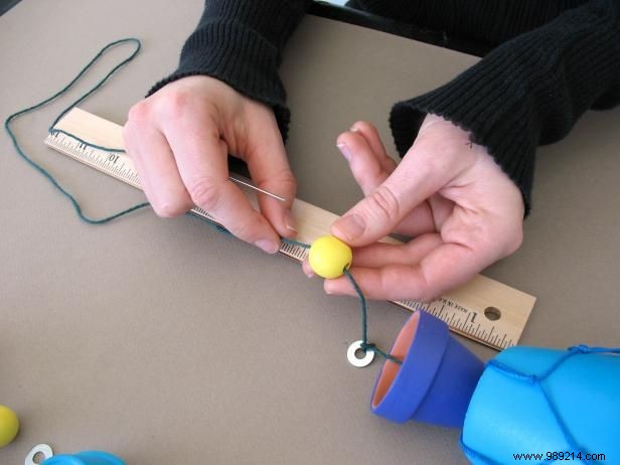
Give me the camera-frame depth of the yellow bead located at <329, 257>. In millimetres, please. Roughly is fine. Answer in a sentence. I'd say 423 mm.
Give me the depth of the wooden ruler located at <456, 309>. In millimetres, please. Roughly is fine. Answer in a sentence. I'd say 445 mm.
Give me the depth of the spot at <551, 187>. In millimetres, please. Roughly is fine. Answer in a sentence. I'd say 487 mm.
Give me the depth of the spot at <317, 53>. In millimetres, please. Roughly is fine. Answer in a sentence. I'd say 567 mm.
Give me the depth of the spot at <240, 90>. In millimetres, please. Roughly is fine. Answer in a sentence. I'd say 480 mm.
